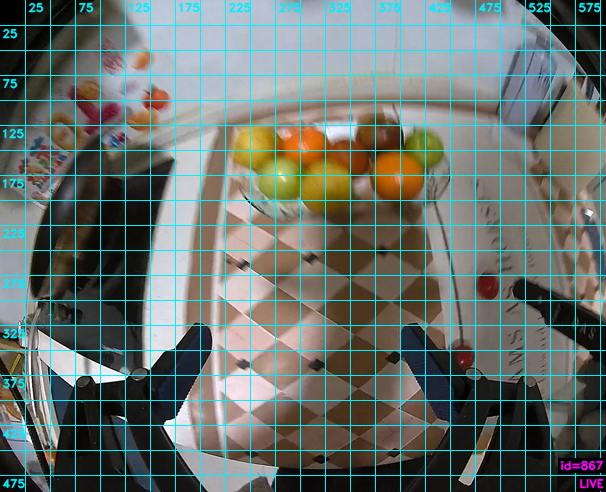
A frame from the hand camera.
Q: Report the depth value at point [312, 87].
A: 33.3 centimeters
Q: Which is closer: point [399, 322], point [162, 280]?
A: point [399, 322]
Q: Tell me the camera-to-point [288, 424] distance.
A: 21.1 centimeters
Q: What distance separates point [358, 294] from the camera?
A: 24.7 centimeters
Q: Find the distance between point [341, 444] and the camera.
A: 19.3 centimeters
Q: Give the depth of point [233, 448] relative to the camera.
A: 20.6 centimeters
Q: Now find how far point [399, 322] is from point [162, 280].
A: 32.2 centimeters
